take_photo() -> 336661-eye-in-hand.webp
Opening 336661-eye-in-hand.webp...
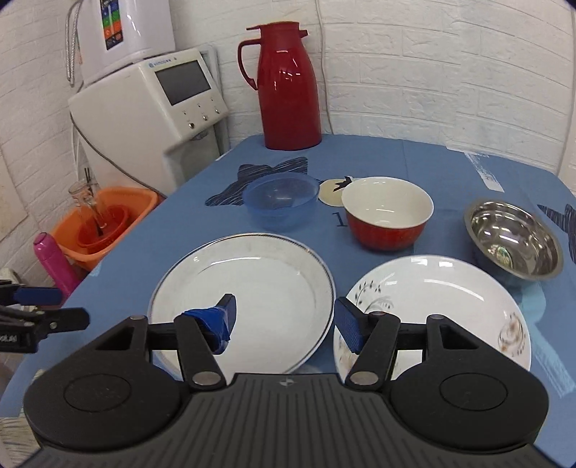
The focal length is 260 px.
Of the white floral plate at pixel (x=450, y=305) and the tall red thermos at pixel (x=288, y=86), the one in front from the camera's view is the white floral plate.
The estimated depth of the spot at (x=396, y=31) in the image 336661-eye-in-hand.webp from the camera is 43.0 cm.
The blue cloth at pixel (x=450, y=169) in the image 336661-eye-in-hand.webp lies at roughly 45.1 cm from the camera.
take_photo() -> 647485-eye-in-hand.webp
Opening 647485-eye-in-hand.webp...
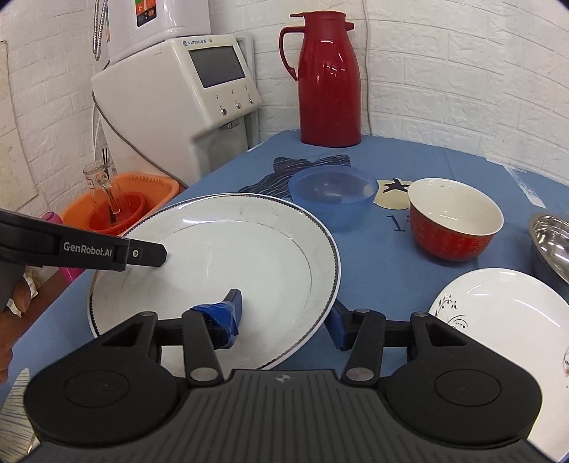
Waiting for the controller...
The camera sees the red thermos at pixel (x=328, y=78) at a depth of 45.7 cm.
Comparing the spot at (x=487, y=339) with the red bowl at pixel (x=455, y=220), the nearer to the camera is the spot at (x=487, y=339).
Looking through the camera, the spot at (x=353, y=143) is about 52.8 cm away.
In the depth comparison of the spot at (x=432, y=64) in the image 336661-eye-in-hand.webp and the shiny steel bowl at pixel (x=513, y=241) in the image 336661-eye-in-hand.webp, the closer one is the shiny steel bowl at pixel (x=513, y=241) in the image 336661-eye-in-hand.webp.
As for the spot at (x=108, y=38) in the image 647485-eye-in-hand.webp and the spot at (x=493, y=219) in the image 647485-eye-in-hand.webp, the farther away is the spot at (x=108, y=38) in the image 647485-eye-in-hand.webp.
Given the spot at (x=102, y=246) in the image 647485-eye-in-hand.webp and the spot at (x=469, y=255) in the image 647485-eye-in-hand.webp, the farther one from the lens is the spot at (x=469, y=255) in the image 647485-eye-in-hand.webp.
